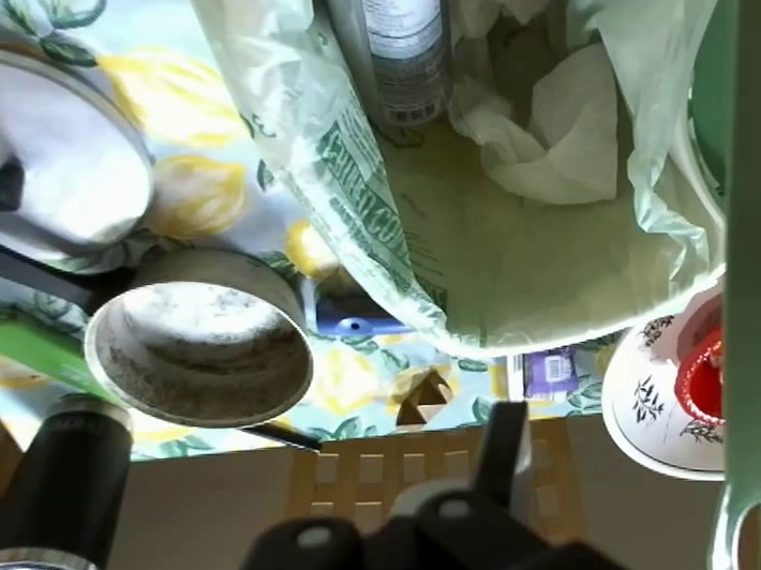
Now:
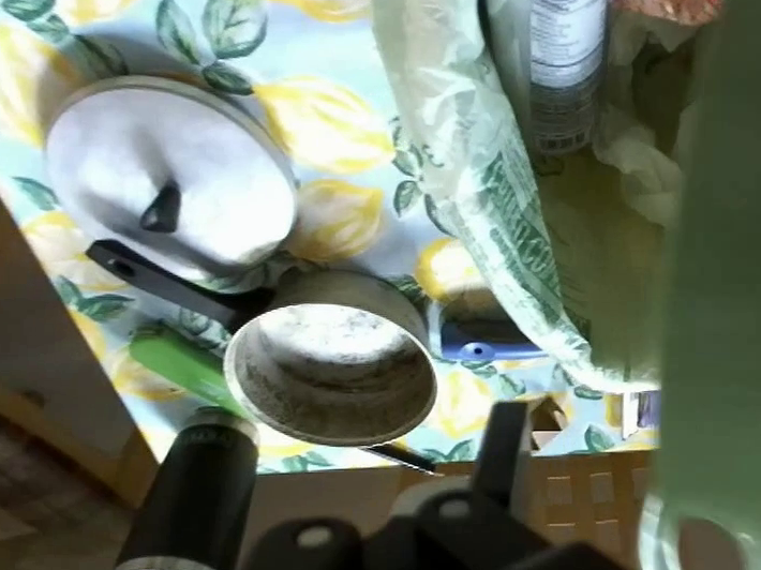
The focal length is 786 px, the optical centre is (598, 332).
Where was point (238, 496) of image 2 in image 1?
[111, 484]
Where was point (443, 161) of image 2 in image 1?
[274, 131]
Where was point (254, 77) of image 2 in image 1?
[97, 48]
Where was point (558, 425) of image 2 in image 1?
[444, 398]
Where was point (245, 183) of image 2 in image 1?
[94, 159]
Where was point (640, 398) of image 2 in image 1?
[523, 367]
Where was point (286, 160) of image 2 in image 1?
[138, 134]
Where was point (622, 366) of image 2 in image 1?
[478, 333]
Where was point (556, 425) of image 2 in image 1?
[441, 398]
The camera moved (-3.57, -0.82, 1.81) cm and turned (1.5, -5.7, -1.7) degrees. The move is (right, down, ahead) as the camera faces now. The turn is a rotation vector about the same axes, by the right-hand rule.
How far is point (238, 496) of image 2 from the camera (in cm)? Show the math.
Match in image 1: (111, 484)
Lens distortion: small
Without the rotation = (111, 484) rotated by (-1.5, 5.7, 1.7) degrees = (207, 484)
Shift in x = 207 − 238 = -31 px
Pixels from centre = 207 − 598 = -391 px
Depth = (focal length × move right − pixels from centre × move ahead) / shift = (786 × (-3.57) − (-391) × 1.81) / (-31) = (-2806.02 − (-707.71)) / (-31) = -2098.31 / (-31) = 67.7 cm
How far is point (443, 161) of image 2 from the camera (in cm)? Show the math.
Match in image 1: (274, 131)
Lens distortion: small
Without the rotation = (274, 131) rotated by (-1.5, 5.7, 1.7) degrees = (369, 151)
Shift in x = 369 − 443 = -74 px
Pixels from centre = 369 − 598 = -229 px
Depth = (focal length × move right − pixels from centre × move ahead) / shift = (786 × (-3.57) − (-229) × 1.81) / (-74) = (-2806.02 − (-414.49)) / (-74) = -2391.53 / (-74) = 32.3 cm
